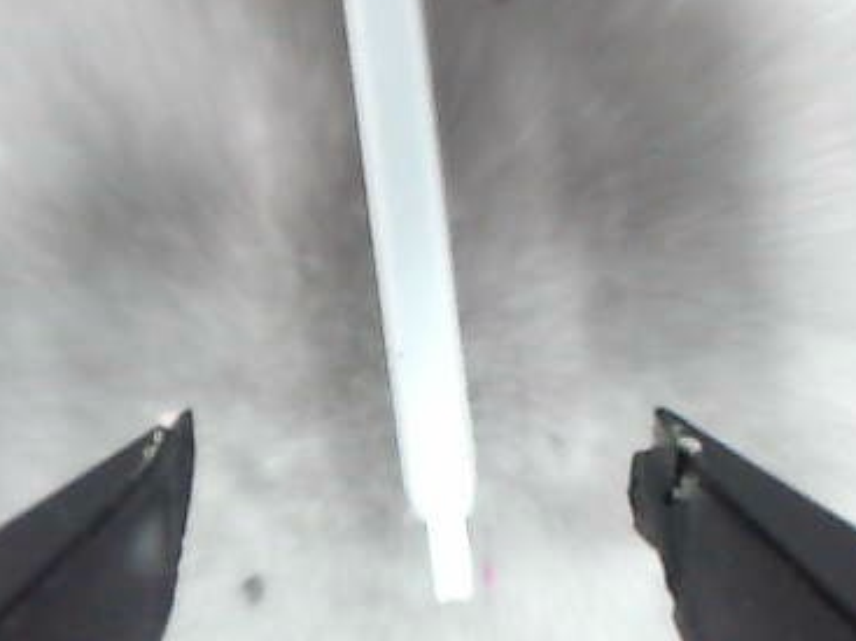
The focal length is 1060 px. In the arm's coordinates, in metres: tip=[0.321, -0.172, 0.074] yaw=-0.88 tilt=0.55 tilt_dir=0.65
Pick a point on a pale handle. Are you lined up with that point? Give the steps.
Pale handle: at (400, 141)
Spot straight below the gripper: (413, 447)
Offset right in the picture ≈ -0.003 m
Offset up in the picture ≈ 0.057 m
Picture right, in the arm's axes = (cos(yaw), sin(yaw)) = (cos(-0.88), sin(-0.88)) = (0.637, -0.771)
Picture up, in the arm's axes = (-sin(yaw), cos(yaw)) = (0.771, 0.637)
Move = offset right × picture right + offset up × picture up = -0.003 × (0.637, -0.771) + 0.057 × (0.771, 0.637) = (0.042, 0.039) m
New position = tip + move = (0.321, -0.172) + (0.042, 0.039) = (0.363, -0.133) m
Length of the move = √(0.042² + 0.039²) = 0.057 m
Lined up (within 0.02 m)? 0.057 ≥ 0.02, so no
